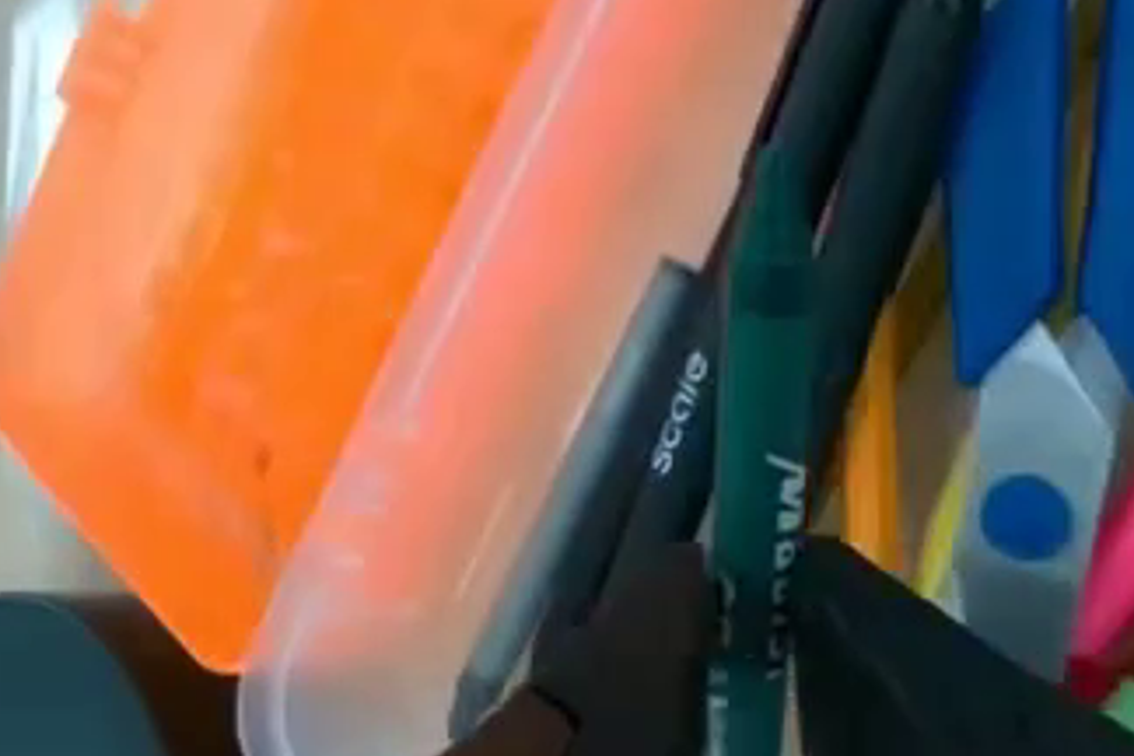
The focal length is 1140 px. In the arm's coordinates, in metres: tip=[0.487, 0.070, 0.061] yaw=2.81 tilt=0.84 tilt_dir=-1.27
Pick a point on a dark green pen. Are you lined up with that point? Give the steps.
Dark green pen: pixel (757, 670)
Going straight down, the gripper lands at: (960, 642)
Error right in the picture ≈ 0.005 m, after correcting for the viewing angle (in raw pixels, the point is left of the landing spot)
Error up in the picture ≈ -0.008 m
Picture right, in the arm's axes = (cos(yaw), sin(yaw)) = (cos(2.81), sin(2.81)) = (-0.946, 0.326)
Picture up, in the arm's axes = (-sin(yaw), cos(yaw)) = (-0.326, -0.946)
Move = error right × picture right + error up × picture up = 0.005 × (-0.946, 0.326) + (-0.008) × (-0.326, -0.946) = (-0.002, 0.009) m
Goal = tip + move = (0.487, 0.070) + (-0.002, 0.009) = (0.485, 0.079) m
Distance to move = √((-0.002)² + 0.009²) = 0.009 m
Lined up (within 0.02 m)? 0.009 < 0.02, so yes
